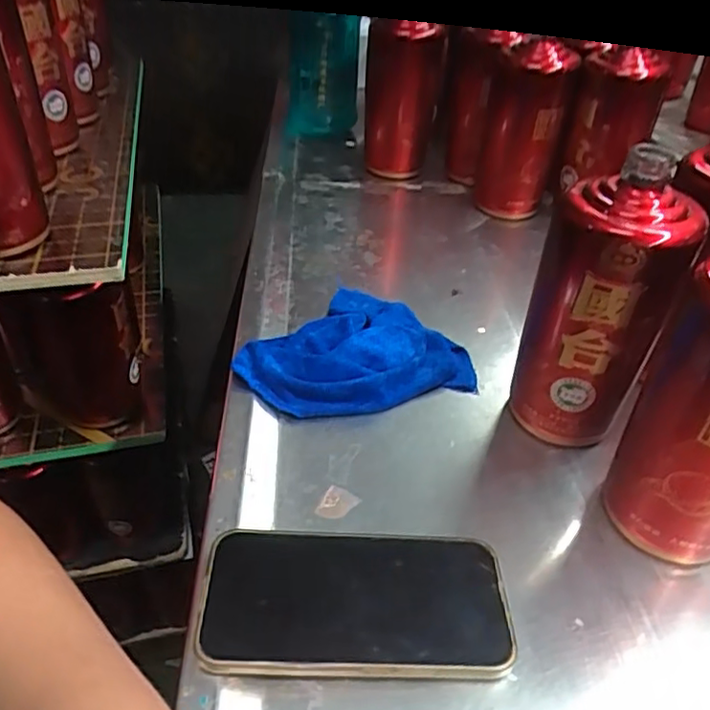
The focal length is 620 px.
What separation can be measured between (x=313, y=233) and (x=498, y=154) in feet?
0.69

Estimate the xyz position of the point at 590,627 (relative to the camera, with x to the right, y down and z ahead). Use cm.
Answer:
(12.6, 14.5, 33.0)

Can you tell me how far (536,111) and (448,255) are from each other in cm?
15.7

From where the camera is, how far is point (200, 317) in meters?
1.39

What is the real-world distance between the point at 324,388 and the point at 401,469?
0.08 meters

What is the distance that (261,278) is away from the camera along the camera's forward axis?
21.81 inches

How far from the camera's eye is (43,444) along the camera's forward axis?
611 millimetres

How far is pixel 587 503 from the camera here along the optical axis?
1.283ft

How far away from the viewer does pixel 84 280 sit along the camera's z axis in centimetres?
46.6

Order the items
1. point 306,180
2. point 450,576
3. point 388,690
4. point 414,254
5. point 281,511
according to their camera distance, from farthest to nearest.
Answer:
point 306,180 → point 414,254 → point 281,511 → point 450,576 → point 388,690

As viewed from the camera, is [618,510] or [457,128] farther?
[457,128]

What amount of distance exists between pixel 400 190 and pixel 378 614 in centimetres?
50.4

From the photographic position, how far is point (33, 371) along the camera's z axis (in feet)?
2.15

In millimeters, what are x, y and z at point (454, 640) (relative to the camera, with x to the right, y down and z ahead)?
(50, 143, 311)

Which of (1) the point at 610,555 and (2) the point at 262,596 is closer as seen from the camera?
(2) the point at 262,596

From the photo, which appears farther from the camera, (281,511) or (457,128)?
(457,128)

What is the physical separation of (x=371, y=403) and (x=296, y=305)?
0.454 feet

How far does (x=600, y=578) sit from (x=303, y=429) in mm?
209

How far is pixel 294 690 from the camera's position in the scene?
30.6 cm

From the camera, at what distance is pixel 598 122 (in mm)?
567

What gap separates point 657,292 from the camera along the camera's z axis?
33.4cm

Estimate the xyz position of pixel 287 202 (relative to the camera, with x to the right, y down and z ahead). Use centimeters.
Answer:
(-7.6, -17.1, 69.4)

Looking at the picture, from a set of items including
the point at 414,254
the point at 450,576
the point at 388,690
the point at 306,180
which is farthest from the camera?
the point at 306,180
